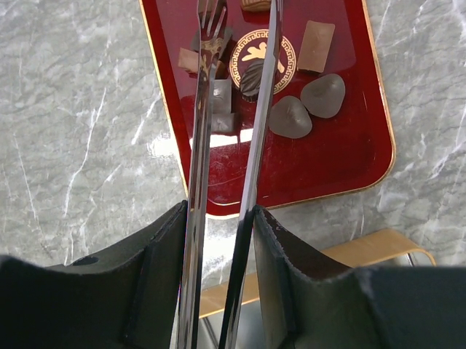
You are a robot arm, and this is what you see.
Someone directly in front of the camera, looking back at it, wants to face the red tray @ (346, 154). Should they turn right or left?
left
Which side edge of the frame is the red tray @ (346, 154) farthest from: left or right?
left
